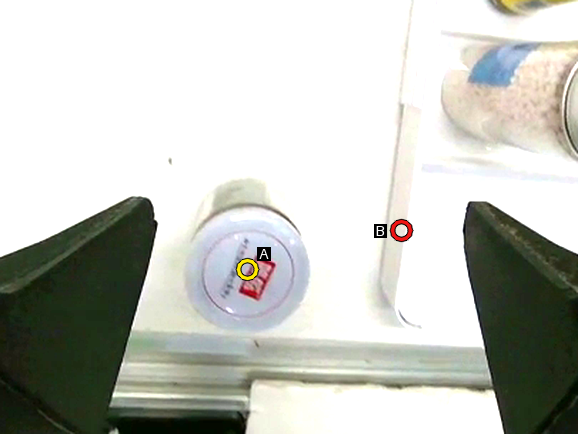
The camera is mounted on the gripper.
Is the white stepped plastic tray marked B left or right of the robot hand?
The white stepped plastic tray marked B? right.
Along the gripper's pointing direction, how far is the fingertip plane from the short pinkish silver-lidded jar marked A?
Close to 0.045 m.
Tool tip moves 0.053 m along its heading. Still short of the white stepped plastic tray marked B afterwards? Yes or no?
yes
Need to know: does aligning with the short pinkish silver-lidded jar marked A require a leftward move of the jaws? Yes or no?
yes
